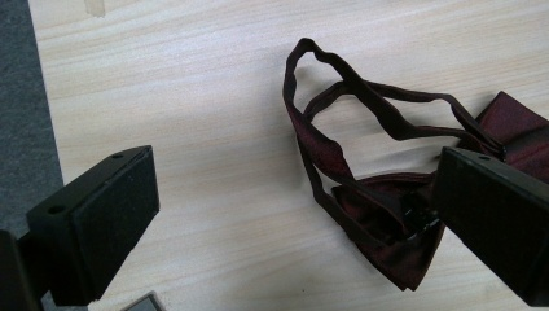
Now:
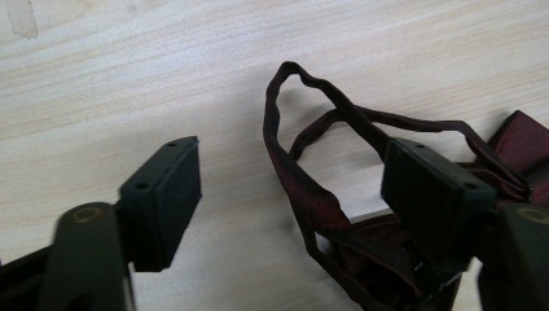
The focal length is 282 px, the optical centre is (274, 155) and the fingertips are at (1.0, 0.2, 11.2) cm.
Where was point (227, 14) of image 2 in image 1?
[256, 3]
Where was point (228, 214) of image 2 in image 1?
[248, 167]
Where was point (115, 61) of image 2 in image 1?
[164, 37]
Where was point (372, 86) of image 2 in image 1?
[375, 66]
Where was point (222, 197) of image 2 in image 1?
[242, 153]
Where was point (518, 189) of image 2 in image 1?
[494, 151]
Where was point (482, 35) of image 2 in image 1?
[473, 28]
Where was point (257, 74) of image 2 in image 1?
[278, 52]
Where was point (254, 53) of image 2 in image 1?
[276, 35]
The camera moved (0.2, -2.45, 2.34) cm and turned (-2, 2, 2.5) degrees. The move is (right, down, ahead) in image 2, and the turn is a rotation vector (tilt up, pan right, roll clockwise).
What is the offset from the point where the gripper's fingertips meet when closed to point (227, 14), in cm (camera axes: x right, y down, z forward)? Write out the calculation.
Match in image 1: (256, 3)
Lens distortion: small
Corrected for the turn = (256, 3) rotated by (2, -2, -2.5) degrees = (239, -9)
Disparity in y = -9 - 14 = -23 px
Pixels from centre = -9 - 155 = -164 px
Depth = (focal length * move down - pixels from centre * move ahead) / disparity = (282 * (-2.45) - (-164) * 2.34) / (-23) = (-690.9 - (-383.76)) / (-23) = -307.14 / (-23) = 13.4 cm
Right of the camera = (x - centre x) * depth / focal length = (227 - 274) * 13.4 / 282 = -2.2 cm
Down from the camera = (y - centre y) * depth / focal length = (14 - 155) * 13.4 / 282 = -6.7 cm
From the fingertips = (right, down, depth) - fingertips = (-2.2, -6.7, 13.4) - (1.0, 0.2, 11.2) = (-3.2, -6.9, 2.2) cm
Is that point where the fingertips would close? no
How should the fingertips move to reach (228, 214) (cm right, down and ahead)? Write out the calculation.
Match in image 1: (248, 167)
Lens distortion: small
Corrected for the turn = (248, 167) rotated by (2, -2, -2.5) degrees = (238, 159)
Disparity in y = 159 - 214 = -55 px
Pixels from centre = 159 - 155 = 4 px
Depth = (focal length * move down - pixels from centre * move ahead) / disparity = (282 * (-2.45) - 4 * 2.34) / (-55) = (-690.9 - 9.36) / (-55) = -700.26 / (-55) = 12.7 cm
Right of the camera = (x - centre x) * depth / focal length = (228 - 274) * 12.7 / 282 = -2.1 cm
Down from the camera = (y - centre y) * depth / focal length = (214 - 155) * 12.7 / 282 = 2.7 cm
From the fingertips = (right, down, depth) - fingertips = (-2.1, 2.7, 12.7) - (1.0, 0.2, 11.2) = (-3.1, 2.5, 1.5) cm
Is that point where the fingertips would close? no
